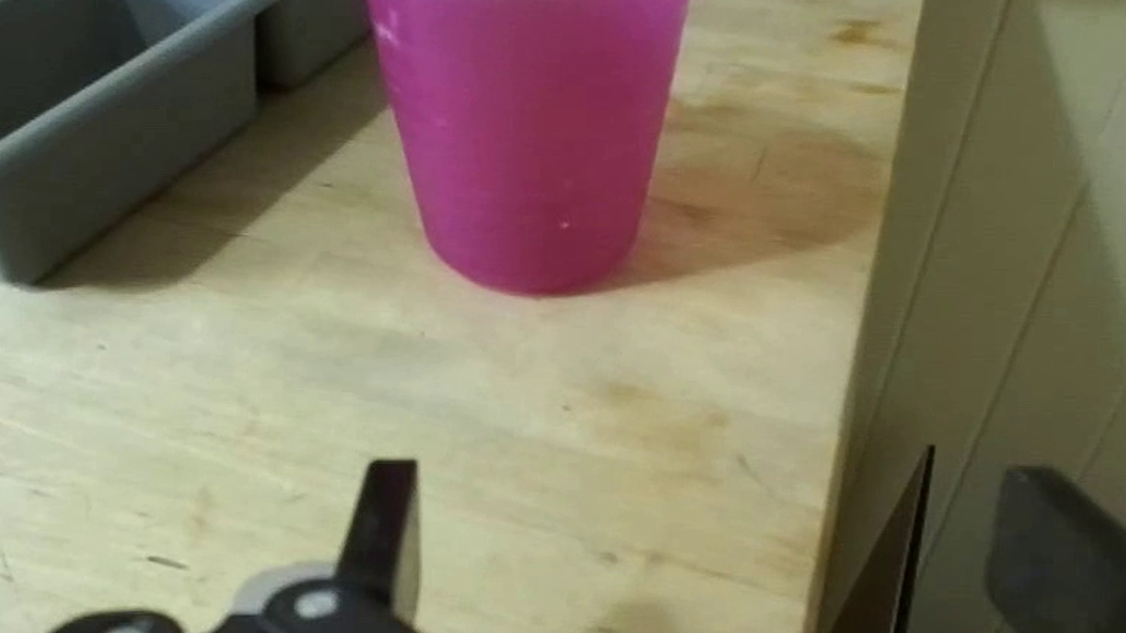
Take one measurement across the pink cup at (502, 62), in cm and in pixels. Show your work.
Actual size ~ 6.8 cm
Edge pixels: (374, 37), (670, 96)
Size in pixels = sqrt((670 - 374)**2 + (96 - 37)**2) = 302 px
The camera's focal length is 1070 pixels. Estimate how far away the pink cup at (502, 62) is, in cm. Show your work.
Distance from the camera = focal length * actual size / size in pixels = 1070 * 6.8 / 302 = 24.1 cm
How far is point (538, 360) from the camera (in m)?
0.26
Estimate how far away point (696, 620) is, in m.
0.20
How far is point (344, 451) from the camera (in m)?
0.23
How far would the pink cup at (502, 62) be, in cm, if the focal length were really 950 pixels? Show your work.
Distance from the camera = focal length * actual size / size in pixels = 950 * 6.8 / 302 = 21.4 cm
